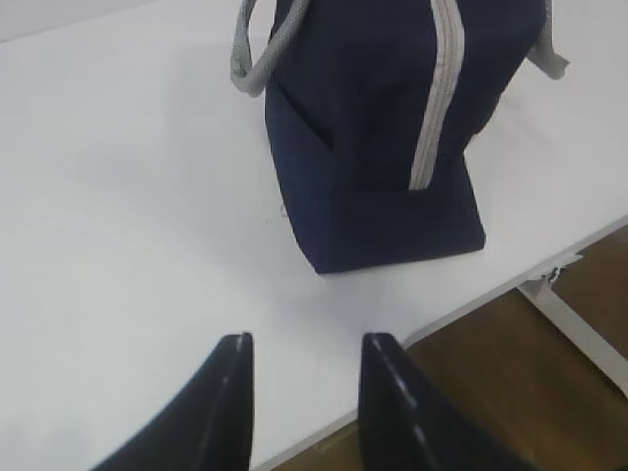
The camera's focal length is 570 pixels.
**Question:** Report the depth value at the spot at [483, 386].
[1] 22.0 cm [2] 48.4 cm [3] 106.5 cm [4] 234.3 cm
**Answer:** [3] 106.5 cm

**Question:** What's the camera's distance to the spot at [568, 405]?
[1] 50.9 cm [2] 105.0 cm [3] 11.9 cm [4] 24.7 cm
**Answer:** [2] 105.0 cm

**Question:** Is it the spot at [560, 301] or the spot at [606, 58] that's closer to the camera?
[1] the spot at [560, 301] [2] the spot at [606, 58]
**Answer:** [2] the spot at [606, 58]

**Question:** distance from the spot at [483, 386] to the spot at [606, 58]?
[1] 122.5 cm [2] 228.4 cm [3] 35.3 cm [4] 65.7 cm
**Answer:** [4] 65.7 cm

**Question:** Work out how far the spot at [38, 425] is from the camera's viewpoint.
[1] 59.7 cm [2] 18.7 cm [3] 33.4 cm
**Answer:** [3] 33.4 cm

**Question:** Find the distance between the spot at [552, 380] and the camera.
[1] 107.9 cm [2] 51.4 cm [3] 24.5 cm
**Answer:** [1] 107.9 cm

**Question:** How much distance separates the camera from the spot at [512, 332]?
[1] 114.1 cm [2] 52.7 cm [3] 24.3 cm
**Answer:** [1] 114.1 cm

